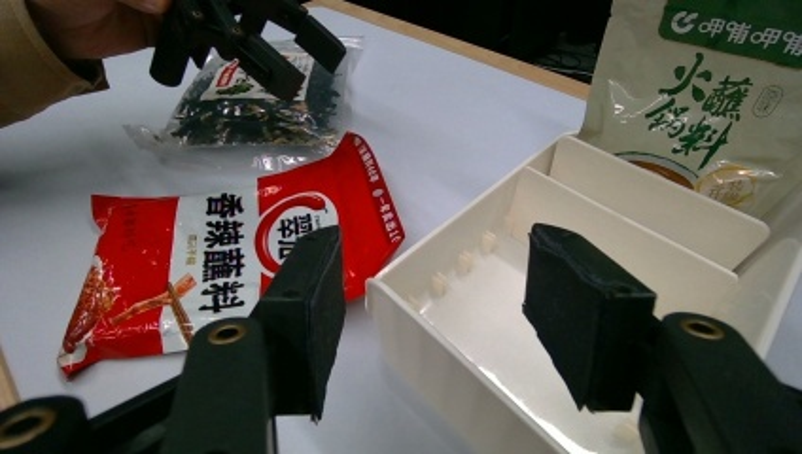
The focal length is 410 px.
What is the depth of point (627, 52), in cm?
25.5
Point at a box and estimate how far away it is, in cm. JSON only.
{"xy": [471, 335], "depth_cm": 24.6}
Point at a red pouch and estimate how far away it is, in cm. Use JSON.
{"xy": [193, 250], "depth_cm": 28.5}
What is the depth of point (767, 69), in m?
0.21
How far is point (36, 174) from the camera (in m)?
0.36
